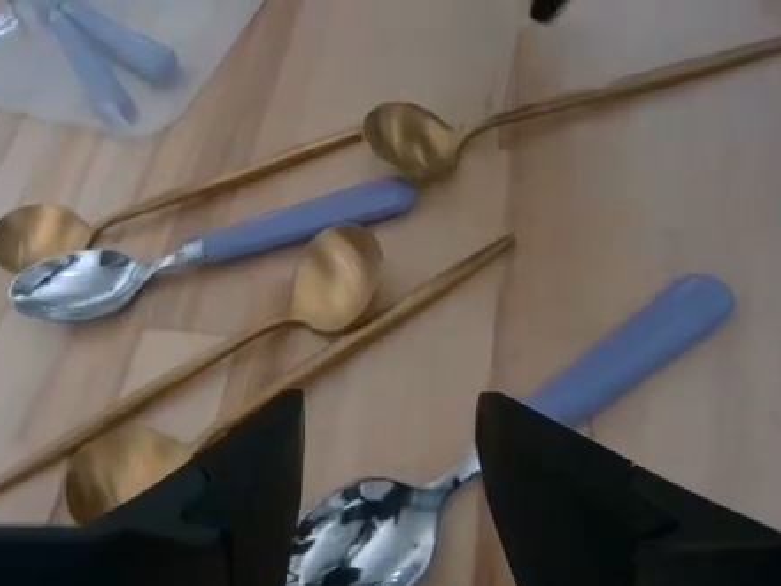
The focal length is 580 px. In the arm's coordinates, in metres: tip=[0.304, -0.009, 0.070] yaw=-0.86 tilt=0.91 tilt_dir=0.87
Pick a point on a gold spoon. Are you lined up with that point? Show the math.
Gold spoon: pixel (39, 232)
Where the gripper would land, going straight down: (431, 513)
Gap right in the picture ≈ -0.157 m
Gap up in the picture ≈ 0.119 m
Picture right, in the arm's axes = (cos(yaw), sin(yaw)) = (cos(-0.86), sin(-0.86)) = (0.652, -0.758)
Picture up, in the arm's axes = (-sin(yaw), cos(yaw)) = (0.758, 0.652)
Move = gap right × picture right + gap up × picture up = -0.157 × (0.652, -0.758) + 0.119 × (0.758, 0.652) = (-0.012, 0.197) m
Goal = tip + move = (0.304, -0.009) + (-0.012, 0.197) = (0.292, 0.188) m
Length of the move = √((-0.012)² + 0.197²) = 0.197 m
Lined up (within 0.02 m)? 0.197 ≥ 0.02, so no
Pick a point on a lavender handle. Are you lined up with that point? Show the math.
Lavender handle: pixel (634, 353)
Where the gripper would land, going straight down: (431, 513)
Gap right in the picture ≈ 0.067 m
Gap up in the picture ≈ 0.046 m
Picture right, in the arm's axes = (cos(yaw), sin(yaw)) = (cos(-0.86), sin(-0.86)) = (0.652, -0.758)
Picture up, in the arm's axes = (-sin(yaw), cos(yaw)) = (0.758, 0.652)
Move = gap right × picture right + gap up × picture up = 0.067 × (0.652, -0.758) + 0.046 × (0.758, 0.652) = (0.079, -0.021) m
Goal = tip + move = (0.304, -0.009) + (0.079, -0.021) = (0.383, -0.030) m
Length of the move = √(0.079² + (-0.021)²) = 0.082 m
Lined up (within 0.02 m)? 0.082 ≥ 0.02, so no
